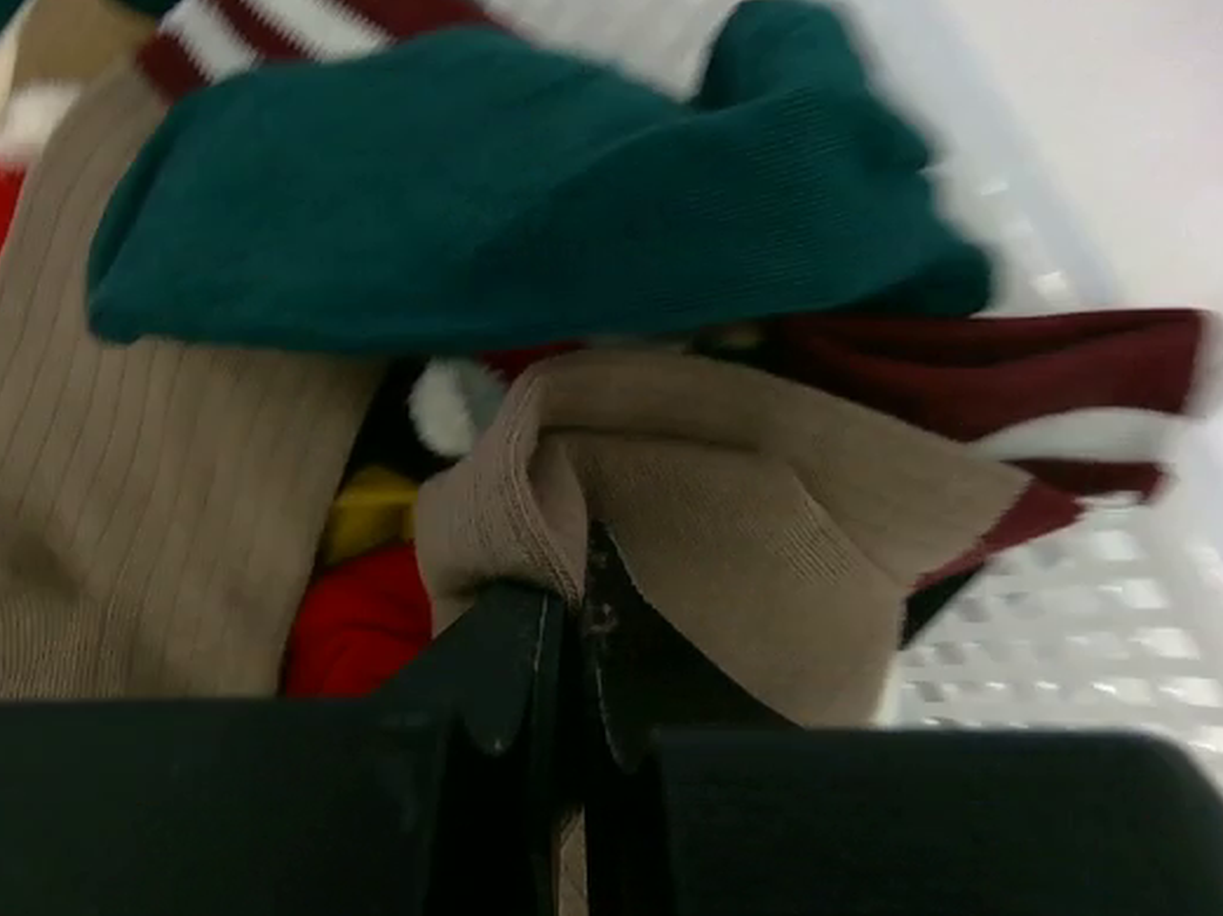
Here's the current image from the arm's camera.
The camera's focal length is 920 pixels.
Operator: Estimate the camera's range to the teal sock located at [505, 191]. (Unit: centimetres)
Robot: 12.3 centimetres.
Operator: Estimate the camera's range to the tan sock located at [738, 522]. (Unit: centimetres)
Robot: 13.7 centimetres.
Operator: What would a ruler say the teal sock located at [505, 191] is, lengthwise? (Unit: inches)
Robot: 5.2 inches.
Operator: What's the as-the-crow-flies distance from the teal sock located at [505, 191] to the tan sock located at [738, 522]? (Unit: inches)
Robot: 2.3 inches.
